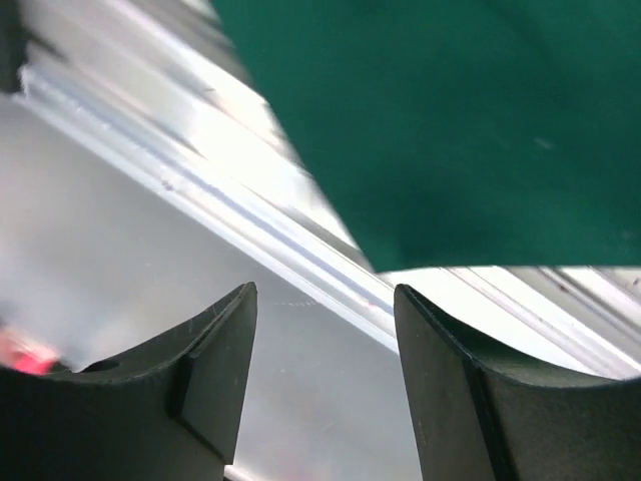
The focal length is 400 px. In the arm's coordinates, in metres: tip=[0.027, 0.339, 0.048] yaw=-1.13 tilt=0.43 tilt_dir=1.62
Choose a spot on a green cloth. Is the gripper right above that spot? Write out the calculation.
Green cloth: at (466, 130)
Going straight down, the gripper lands at: (360, 233)
Offset right in the image ≈ 0.035 m
Offset up in the image ≈ 0.054 m
Image right, in the arm's axes = (cos(yaw), sin(yaw)) = (cos(-1.13), sin(-1.13)) = (0.427, -0.904)
Image up, in the arm's axes = (-sin(yaw), cos(yaw)) = (0.904, 0.427)
Move = offset right * image right + offset up * image up = 0.035 * (0.427, -0.904) + 0.054 * (0.904, 0.427) = (0.064, -0.009) m
Target = tip + move = (0.027, 0.339) + (0.064, -0.009) = (0.091, 0.330) m
Distance to move = sqrt(0.064^2 + (-0.009)^2) = 0.065 m
Lined up (within 0.02 m)? 0.065 >= 0.02, so no
